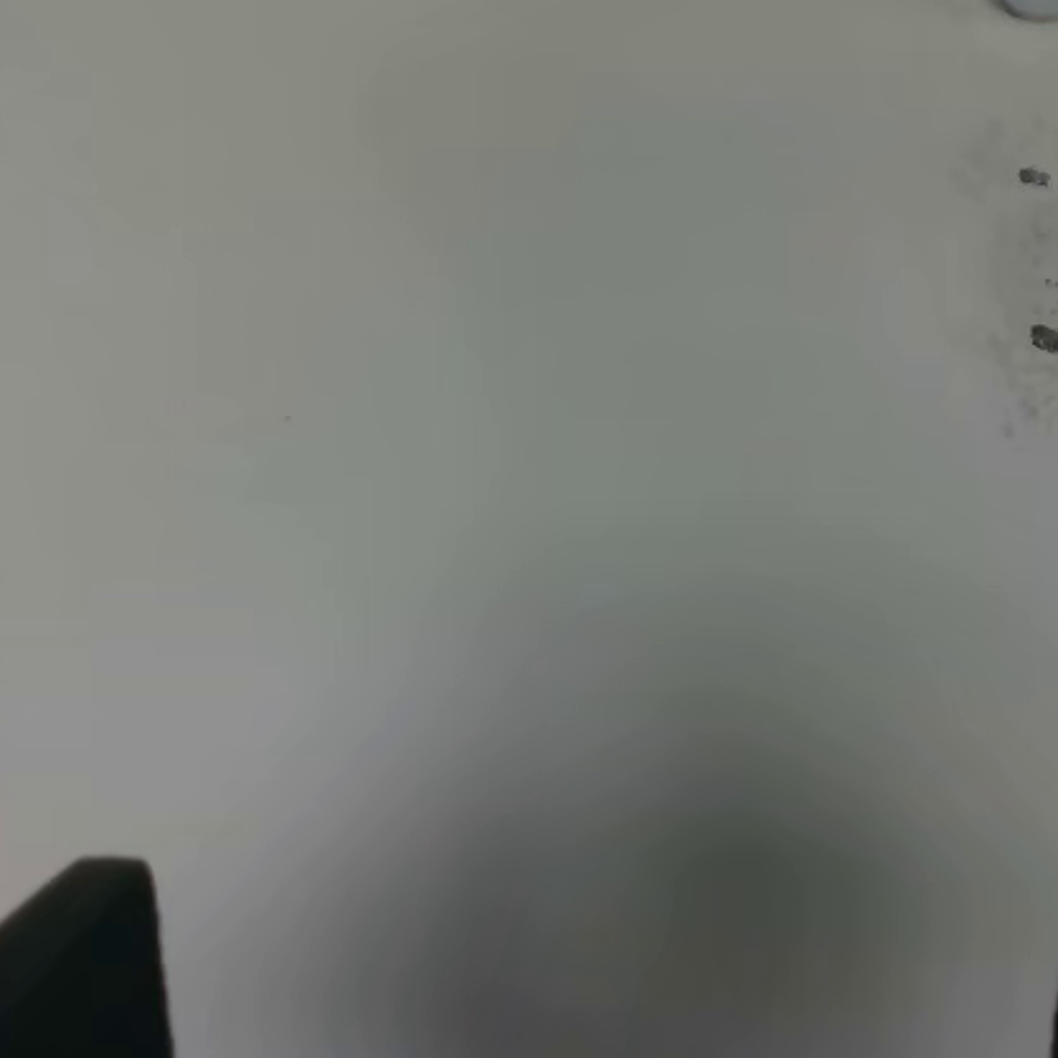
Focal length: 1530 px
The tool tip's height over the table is 19 cm.
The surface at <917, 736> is 0 cm above the table.
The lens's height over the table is 31 cm.
